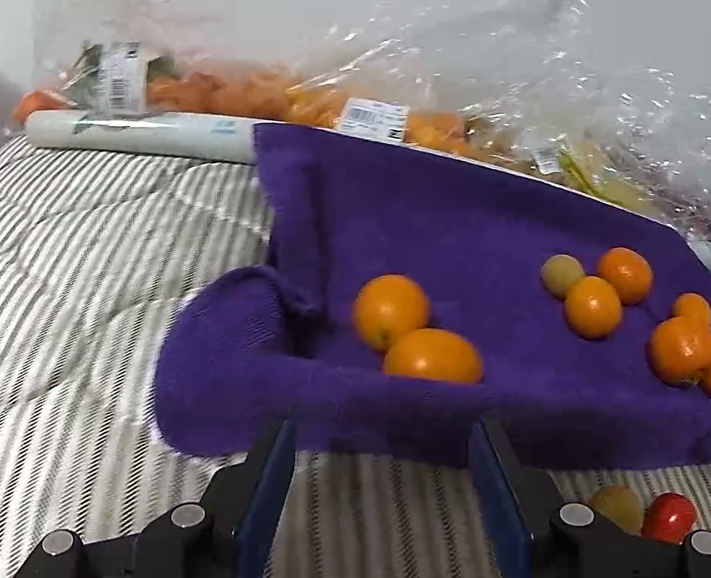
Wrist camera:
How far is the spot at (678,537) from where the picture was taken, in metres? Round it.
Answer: Maybe 0.13 m.
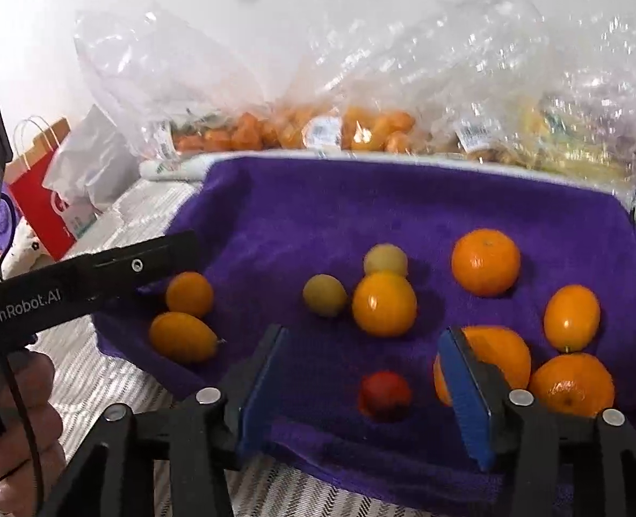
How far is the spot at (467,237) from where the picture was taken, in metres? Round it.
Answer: Maybe 0.18 m.
